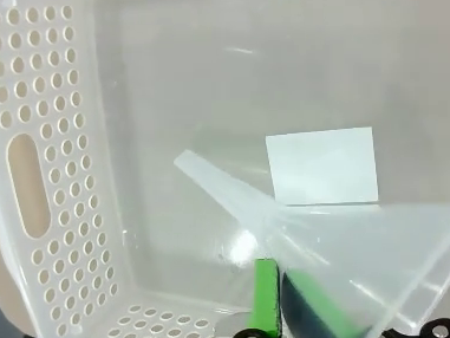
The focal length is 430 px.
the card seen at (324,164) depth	7.6 inches.
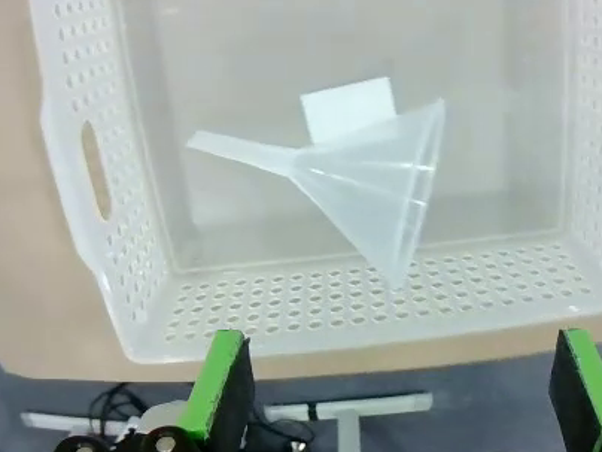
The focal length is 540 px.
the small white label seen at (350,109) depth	11.8 inches.
